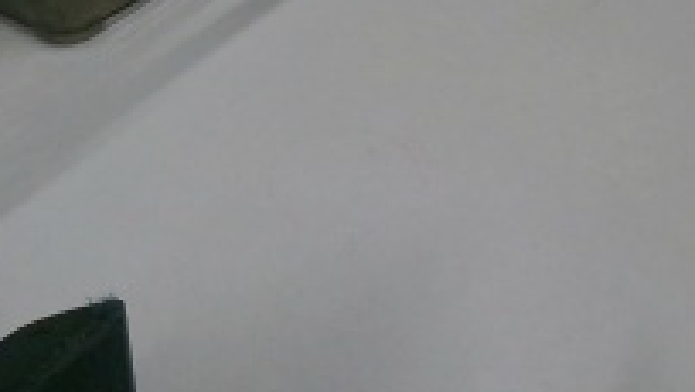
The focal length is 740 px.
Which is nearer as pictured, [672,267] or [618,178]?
[672,267]

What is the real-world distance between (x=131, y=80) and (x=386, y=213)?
0.271 feet

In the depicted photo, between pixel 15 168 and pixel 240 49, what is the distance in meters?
0.071

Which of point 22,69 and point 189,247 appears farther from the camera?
point 22,69

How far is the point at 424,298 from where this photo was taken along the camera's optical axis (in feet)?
0.539

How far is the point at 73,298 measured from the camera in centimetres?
16.1

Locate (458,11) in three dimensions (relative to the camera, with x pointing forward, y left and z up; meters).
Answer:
(0.246, -0.037, 0.059)

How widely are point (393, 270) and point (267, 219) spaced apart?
0.033 metres

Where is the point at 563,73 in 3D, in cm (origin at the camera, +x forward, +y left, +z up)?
(22.6, -6.6, 3.7)

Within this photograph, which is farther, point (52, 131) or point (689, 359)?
point (52, 131)

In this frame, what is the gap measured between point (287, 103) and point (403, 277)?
0.067 meters

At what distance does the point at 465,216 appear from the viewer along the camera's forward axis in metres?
0.182

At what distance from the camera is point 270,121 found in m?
0.204

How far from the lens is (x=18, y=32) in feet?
0.738

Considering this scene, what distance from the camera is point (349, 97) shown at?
0.697 feet

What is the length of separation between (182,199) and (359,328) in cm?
5.5

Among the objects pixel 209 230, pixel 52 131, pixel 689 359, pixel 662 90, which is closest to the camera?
pixel 689 359

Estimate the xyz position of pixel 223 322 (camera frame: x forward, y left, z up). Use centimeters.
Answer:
(15.8, 2.6, -2.7)

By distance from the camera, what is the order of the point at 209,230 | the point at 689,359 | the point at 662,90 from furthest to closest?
the point at 662,90
the point at 209,230
the point at 689,359

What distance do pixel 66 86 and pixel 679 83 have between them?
17.9 centimetres

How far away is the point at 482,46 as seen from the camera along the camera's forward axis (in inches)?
9.19

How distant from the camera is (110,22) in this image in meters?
0.229

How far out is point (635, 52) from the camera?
236mm
